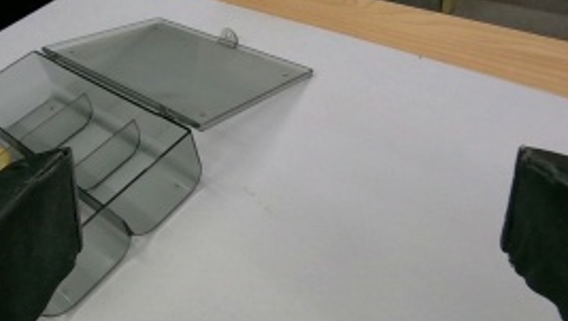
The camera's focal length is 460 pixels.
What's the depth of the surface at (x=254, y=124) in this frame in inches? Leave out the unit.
13
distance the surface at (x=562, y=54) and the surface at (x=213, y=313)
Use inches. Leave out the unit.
13
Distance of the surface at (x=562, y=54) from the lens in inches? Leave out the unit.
15
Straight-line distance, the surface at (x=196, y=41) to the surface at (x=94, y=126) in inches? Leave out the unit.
5
